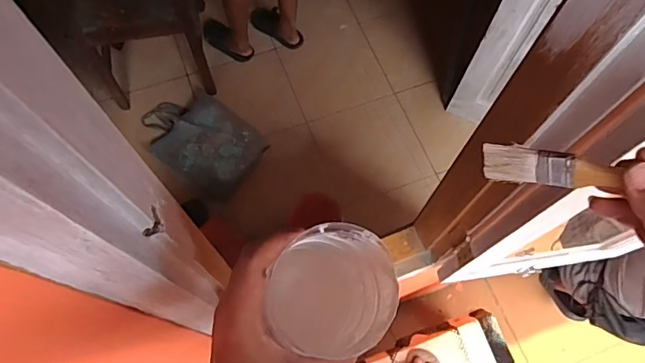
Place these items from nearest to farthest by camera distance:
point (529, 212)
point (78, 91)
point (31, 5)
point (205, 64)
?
point (78, 91) → point (529, 212) → point (31, 5) → point (205, 64)

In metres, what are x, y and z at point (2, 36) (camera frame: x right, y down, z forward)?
(-0.129, -0.059, 0.187)

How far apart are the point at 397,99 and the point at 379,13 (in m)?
0.447

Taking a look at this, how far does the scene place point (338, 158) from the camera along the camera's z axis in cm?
182.3

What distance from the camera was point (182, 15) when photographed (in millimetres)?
1722

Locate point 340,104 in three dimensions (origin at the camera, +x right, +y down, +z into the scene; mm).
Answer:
(74, -322, 1942)

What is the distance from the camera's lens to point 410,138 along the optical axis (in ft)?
6.049

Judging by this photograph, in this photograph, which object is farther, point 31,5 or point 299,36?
point 299,36

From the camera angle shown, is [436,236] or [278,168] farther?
[278,168]

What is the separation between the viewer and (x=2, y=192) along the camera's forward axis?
0.177m

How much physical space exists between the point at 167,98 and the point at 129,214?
174.2 cm

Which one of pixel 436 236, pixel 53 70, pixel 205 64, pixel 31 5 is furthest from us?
pixel 205 64

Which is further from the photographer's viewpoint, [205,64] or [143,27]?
[205,64]

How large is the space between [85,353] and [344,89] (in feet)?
5.119

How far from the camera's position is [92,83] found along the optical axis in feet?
5.897

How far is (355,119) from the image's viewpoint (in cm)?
191.4

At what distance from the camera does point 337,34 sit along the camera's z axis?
2.076 meters

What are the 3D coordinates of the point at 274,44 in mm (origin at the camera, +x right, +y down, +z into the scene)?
(-210, -605, 2040)

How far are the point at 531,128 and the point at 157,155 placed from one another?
1.513 metres

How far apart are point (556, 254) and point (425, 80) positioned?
3.833 ft

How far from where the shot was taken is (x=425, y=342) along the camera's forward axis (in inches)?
48.66

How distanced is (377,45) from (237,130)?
0.735 metres

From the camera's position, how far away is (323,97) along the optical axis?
6.419 ft
